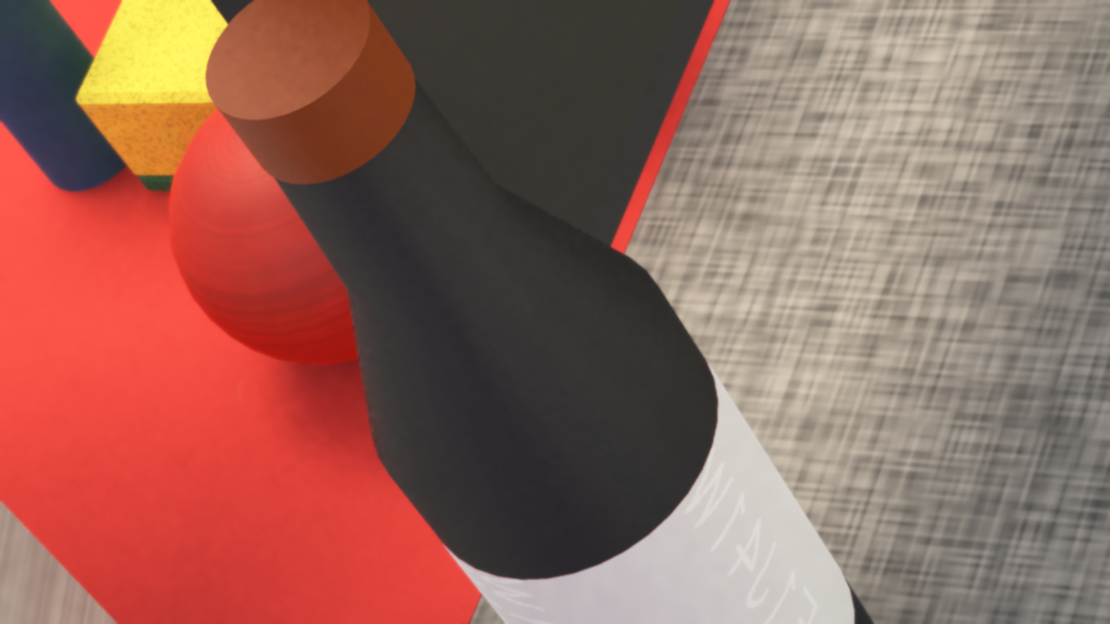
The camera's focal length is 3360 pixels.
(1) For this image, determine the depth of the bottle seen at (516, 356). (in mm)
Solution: Approximately 579 mm.
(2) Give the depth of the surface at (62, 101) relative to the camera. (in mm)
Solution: Approximately 884 mm.
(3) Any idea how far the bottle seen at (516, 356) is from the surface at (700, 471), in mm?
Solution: Approximately 50 mm.
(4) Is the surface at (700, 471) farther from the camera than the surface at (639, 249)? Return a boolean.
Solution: False
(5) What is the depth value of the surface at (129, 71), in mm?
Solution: Approximately 865 mm.
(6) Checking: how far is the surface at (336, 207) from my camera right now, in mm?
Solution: Approximately 554 mm.
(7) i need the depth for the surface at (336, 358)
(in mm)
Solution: Approximately 806 mm.
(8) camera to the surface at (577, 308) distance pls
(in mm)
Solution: Approximately 585 mm.
